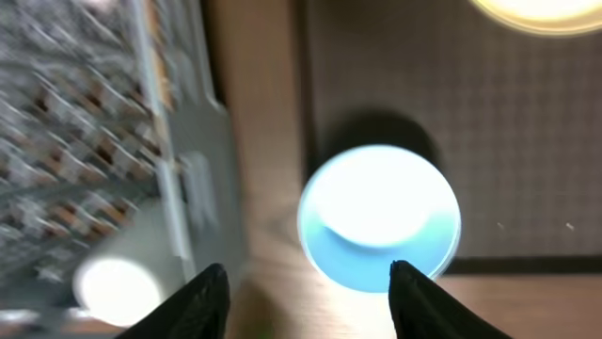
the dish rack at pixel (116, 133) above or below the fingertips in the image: above
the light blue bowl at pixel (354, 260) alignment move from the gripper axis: right: 4.5 cm / down: 11.8 cm
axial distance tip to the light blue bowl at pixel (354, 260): 13.7 cm
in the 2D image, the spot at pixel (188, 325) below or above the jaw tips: below
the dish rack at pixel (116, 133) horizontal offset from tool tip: left: 17.1 cm
